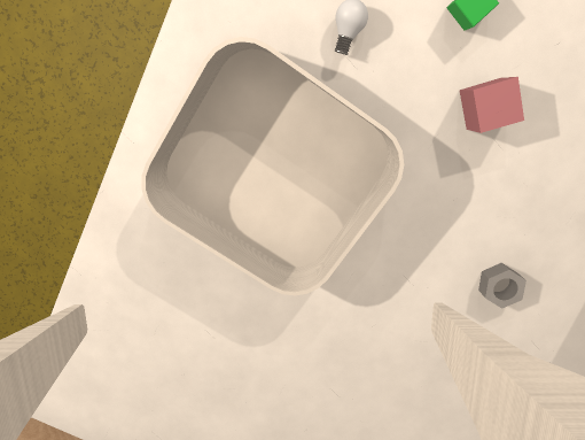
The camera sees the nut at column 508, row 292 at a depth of 18.8 inches.
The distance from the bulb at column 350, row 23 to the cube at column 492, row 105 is 5.7 inches.
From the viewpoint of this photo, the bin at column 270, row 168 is 18.0 inches away.
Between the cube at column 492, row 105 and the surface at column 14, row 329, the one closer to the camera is the cube at column 492, row 105.
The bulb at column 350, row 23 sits 15.5 inches from the camera.
